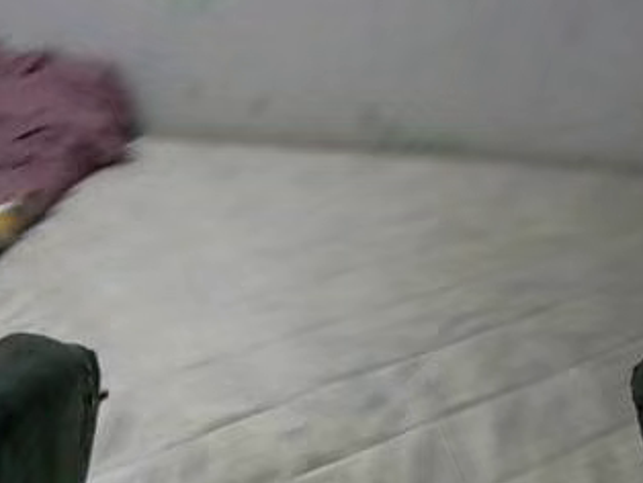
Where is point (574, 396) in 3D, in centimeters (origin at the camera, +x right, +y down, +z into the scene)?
(23.3, 14.3, 76.2)

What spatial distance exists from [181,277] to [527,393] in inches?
16.41

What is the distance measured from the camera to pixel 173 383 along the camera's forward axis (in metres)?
0.771

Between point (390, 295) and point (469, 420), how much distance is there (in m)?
0.229

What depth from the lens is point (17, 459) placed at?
0.244 feet

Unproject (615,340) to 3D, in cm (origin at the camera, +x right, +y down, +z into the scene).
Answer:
(30.0, 10.3, 84.9)

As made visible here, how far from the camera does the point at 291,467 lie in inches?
26.21

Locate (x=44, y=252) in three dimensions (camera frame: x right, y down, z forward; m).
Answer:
(-0.342, 0.015, 1.026)

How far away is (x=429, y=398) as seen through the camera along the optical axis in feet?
2.475

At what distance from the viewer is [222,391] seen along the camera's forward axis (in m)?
0.761

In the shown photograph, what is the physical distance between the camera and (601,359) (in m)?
0.821

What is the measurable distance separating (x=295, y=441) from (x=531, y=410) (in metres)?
0.215

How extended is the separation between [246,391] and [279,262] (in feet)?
0.864

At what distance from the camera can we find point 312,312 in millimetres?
896

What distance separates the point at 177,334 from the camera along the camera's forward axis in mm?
851

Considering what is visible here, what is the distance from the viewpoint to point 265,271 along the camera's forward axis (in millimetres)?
981
